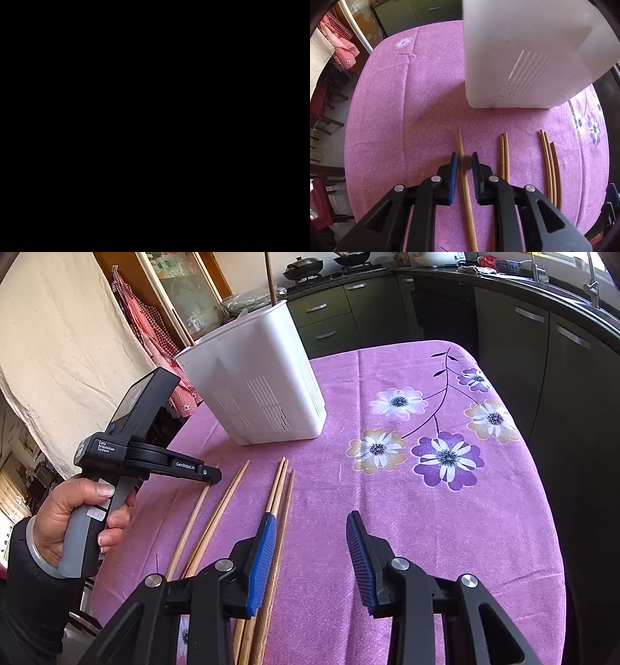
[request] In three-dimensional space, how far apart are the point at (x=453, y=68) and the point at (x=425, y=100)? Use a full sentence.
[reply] The segment joining the point at (x=453, y=68) and the point at (x=425, y=100) has a length of 2.5 inches.
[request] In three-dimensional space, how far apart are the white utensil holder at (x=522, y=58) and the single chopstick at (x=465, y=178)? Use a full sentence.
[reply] The segment joining the white utensil holder at (x=522, y=58) and the single chopstick at (x=465, y=178) has a length of 4.8 inches.
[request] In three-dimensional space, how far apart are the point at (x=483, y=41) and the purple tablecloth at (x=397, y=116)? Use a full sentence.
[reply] The segment joining the point at (x=483, y=41) and the purple tablecloth at (x=397, y=116) has a length of 5.5 inches.
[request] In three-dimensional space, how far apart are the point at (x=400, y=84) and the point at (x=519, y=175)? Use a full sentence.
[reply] The segment joining the point at (x=400, y=84) and the point at (x=519, y=175) has a length of 8.1 inches.
